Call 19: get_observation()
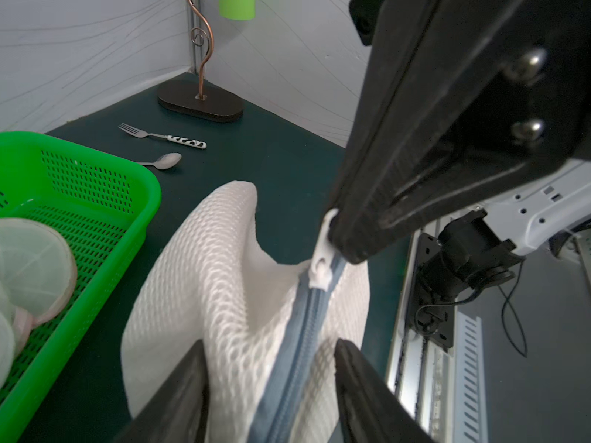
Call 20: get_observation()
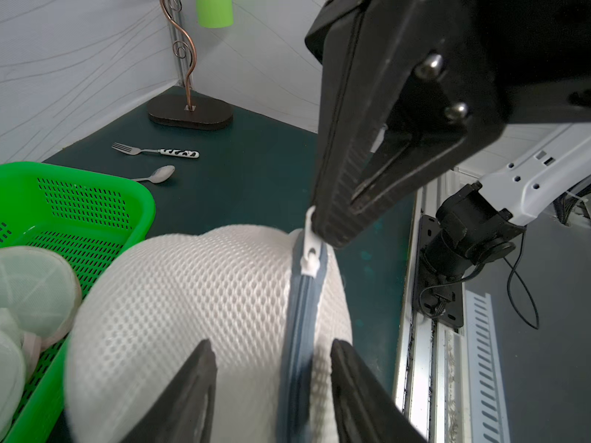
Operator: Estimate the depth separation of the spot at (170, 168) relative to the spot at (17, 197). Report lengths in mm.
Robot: The spot at (170, 168) sits 144 mm further back.
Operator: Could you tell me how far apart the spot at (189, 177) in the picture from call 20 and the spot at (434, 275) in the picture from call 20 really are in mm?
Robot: About 477 mm.
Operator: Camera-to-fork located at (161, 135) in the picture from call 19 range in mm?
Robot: Roughly 506 mm from the viewpoint.
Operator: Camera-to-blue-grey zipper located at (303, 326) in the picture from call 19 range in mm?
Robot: The depth is 79 mm.
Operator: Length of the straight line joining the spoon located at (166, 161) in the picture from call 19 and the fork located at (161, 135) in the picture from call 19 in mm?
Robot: The distance is about 88 mm.
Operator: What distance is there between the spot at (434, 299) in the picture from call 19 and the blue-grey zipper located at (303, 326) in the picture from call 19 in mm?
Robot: About 420 mm apart.
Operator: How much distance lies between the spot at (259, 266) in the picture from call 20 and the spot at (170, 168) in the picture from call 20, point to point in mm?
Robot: I get 451 mm.
